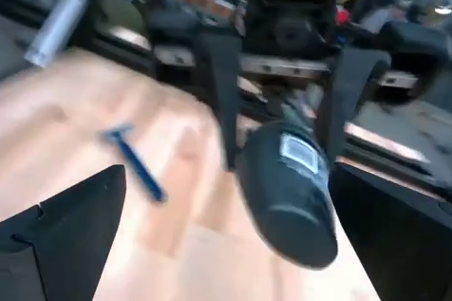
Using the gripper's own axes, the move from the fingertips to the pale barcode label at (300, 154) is 28 mm to the right, 2 mm up and 17 mm forward.
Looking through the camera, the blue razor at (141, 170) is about 345 mm away.
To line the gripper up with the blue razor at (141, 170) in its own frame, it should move 83 mm to the left and 109 mm down.
